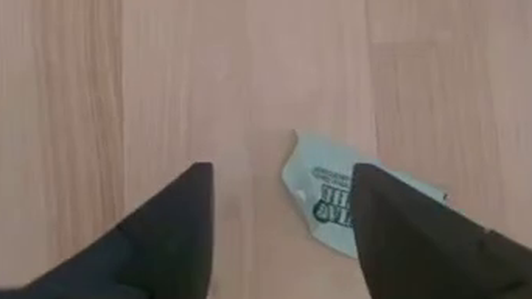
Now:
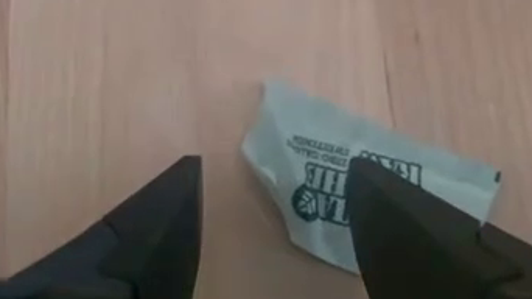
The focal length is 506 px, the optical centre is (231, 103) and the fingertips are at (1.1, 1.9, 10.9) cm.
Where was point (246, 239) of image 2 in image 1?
[283, 234]
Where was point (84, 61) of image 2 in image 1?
[175, 112]
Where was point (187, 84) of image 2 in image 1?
[245, 131]
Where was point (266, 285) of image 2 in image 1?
[296, 264]
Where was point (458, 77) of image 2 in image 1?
[423, 129]
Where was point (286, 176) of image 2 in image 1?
[310, 194]
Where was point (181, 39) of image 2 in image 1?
[241, 99]
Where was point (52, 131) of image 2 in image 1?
[153, 159]
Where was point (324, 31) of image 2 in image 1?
[336, 96]
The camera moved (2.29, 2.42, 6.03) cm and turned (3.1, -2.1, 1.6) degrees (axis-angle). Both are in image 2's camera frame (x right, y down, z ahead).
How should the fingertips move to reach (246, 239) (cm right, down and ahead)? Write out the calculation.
Match in image 1: (283, 234)
Lens distortion: small
Corrected for the turn = (283, 234) rotated by (-3.1, 2.1, -1.6) degrees = (307, 263)
Shift in x = 307 - 246 = 61 px
Pixels from centre = 307 - 231 = 76 px
Depth = (focal length * move right - pixels from centre * move ahead) / shift = (506 * 2.29 - 76 * 6.03) / 61 = (1158.74 - 458.28) / 61 = 700.46 / 61 = 11.5 cm
Right of the camera = (x - centre x) * depth / focal length = (246 - 231) * 11.5 / 506 = 0.3 cm
Down from the camera = (y - centre y) * depth / focal length = (239 - 103) * 11.5 / 506 = 3.1 cm
From the fingertips = (right, down, depth) - fingertips = (0.3, 3.1, 11.5) - (1.1, 1.9, 10.9) = (-0.8, 1.2, 0.6) cm
Is that point where the fingertips would close? maybe
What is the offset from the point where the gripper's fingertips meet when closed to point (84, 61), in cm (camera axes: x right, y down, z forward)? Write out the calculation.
Match in image 1: (175, 112)
Lens distortion: small
Corrected for the turn = (175, 112) rotated by (-3.1, 2.1, -1.6) degrees = (194, 141)
Shift in x = 194 - 84 = 110 px
Pixels from centre = 194 - 231 = -37 px
Depth = (focal length * move right - pixels from centre * move ahead) / shift = (506 * 2.29 - (-37) * 6.03) / 110 = (1158.74 - (-223.11)) / 110 = 1381.85 / 110 = 12.6 cm
Right of the camera = (x - centre x) * depth / focal length = (84 - 231) * 12.6 / 506 = -3.7 cm
Down from the camera = (y - centre y) * depth / focal length = (61 - 103) * 12.6 / 506 = -1.0 cm
From the fingertips = (right, down, depth) - fingertips = (-3.7, -1.0, 12.6) - (1.1, 1.9, 10.9) = (-4.8, -2.9, 1.7) cm
Is that point where the fingertips would close? no
